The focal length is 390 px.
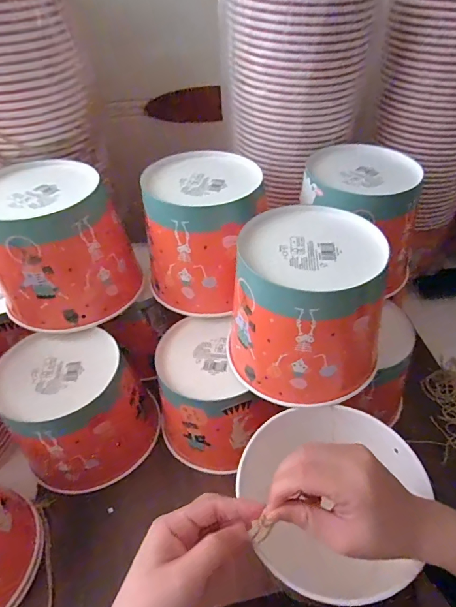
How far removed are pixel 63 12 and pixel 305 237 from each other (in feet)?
1.190

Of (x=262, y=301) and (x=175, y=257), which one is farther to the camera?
(x=175, y=257)

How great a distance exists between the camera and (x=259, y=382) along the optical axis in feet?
1.243

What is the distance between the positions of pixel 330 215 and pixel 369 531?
0.275m

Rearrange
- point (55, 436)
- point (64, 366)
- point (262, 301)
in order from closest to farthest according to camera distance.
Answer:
point (262, 301)
point (55, 436)
point (64, 366)

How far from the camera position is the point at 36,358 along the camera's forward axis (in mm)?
453

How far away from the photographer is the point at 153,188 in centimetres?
43.9

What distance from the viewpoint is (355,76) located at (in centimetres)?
45.5

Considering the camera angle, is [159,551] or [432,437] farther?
[432,437]

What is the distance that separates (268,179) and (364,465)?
404 millimetres

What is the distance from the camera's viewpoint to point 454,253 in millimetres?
679

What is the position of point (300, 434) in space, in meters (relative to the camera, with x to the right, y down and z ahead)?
(0.077, 0.138, 0.393)

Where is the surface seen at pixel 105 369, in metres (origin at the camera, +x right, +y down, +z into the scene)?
(-0.131, 0.073, 0.436)

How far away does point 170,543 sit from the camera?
0.251 metres

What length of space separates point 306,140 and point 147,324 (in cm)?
30.4

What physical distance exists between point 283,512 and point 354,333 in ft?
0.516

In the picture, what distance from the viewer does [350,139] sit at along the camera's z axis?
500mm

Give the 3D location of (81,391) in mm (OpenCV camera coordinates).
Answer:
(-149, 94, 416)

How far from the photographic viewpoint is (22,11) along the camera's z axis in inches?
16.61

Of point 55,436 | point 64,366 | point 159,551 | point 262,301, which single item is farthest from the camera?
point 64,366

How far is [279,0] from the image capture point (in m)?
0.397

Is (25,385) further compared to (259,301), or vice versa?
(25,385)

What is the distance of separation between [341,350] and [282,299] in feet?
0.262
